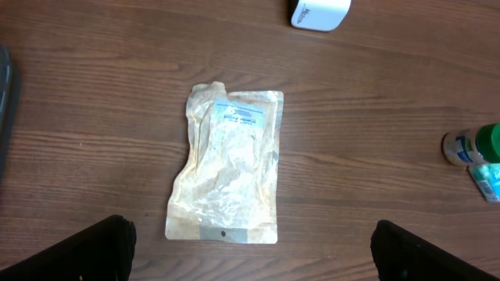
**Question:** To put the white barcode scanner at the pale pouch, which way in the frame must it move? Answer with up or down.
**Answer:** down

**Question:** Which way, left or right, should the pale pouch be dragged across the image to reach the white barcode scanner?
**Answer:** right

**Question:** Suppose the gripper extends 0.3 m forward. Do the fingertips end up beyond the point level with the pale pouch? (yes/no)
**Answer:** yes

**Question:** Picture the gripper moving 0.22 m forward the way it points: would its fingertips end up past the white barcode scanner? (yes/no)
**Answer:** no

